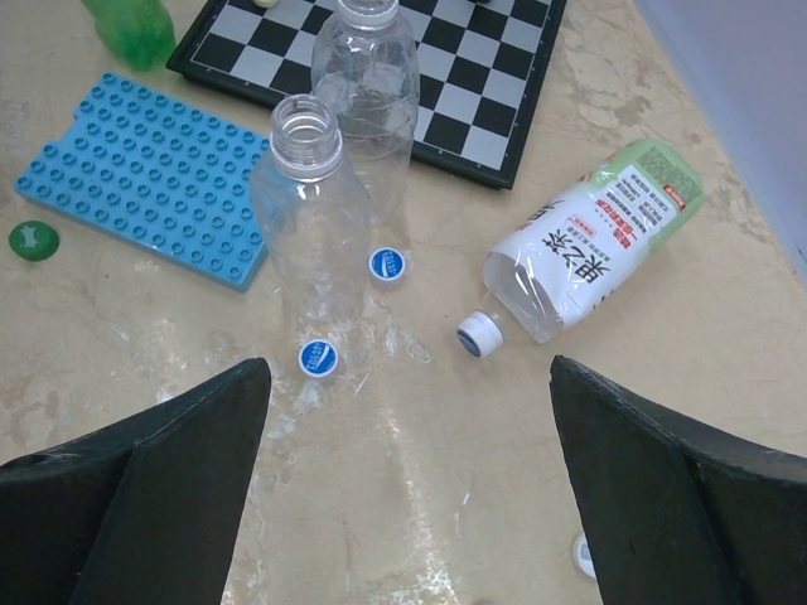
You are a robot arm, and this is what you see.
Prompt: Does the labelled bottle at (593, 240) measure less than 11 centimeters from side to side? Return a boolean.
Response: true

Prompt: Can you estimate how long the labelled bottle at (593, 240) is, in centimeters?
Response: 22.7 centimeters

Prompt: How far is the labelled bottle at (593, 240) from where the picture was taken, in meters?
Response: 0.357 meters

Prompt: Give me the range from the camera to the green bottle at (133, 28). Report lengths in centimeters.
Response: 40.0 centimeters

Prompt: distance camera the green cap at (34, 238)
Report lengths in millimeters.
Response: 365 millimeters

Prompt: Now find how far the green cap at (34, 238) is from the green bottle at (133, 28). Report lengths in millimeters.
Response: 188 millimeters

